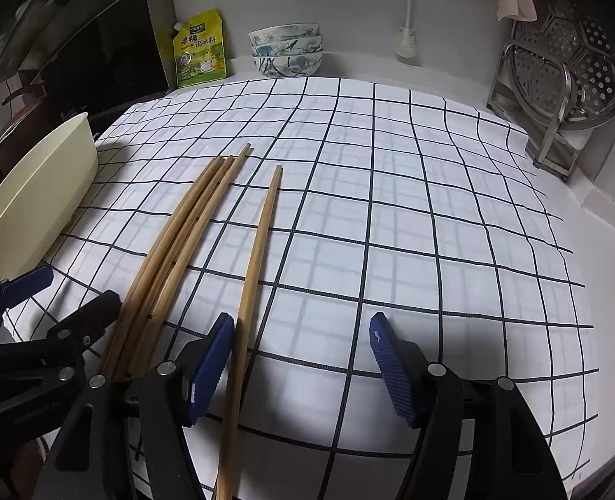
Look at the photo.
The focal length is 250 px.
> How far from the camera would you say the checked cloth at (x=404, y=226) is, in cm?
16.1 centimeters
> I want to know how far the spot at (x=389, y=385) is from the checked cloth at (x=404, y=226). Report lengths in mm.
109 millimeters
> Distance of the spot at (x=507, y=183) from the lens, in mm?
191 millimeters
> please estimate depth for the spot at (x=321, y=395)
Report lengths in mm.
102 millimeters
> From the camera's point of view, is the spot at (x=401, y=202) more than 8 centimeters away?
yes
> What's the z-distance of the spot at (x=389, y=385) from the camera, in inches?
3.2 inches
